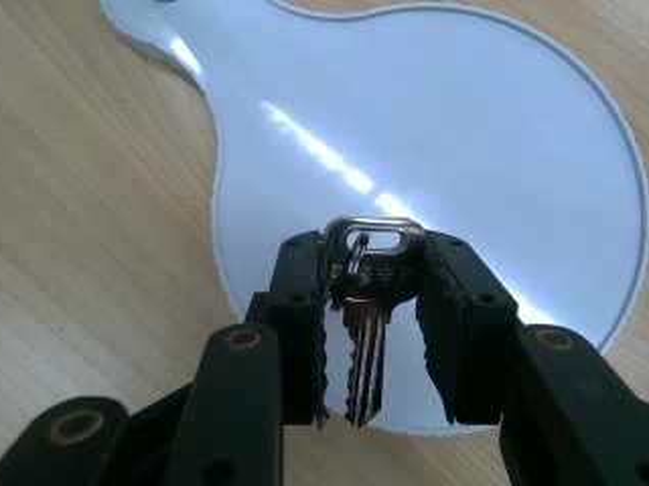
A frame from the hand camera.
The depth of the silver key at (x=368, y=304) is 10.0 cm.
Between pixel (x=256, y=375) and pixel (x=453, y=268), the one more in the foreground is pixel (x=256, y=375).
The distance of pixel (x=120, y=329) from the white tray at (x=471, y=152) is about 16.0 cm.
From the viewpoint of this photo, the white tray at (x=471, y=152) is 16.9 cm away.
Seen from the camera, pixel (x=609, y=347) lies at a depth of 17.3 cm.
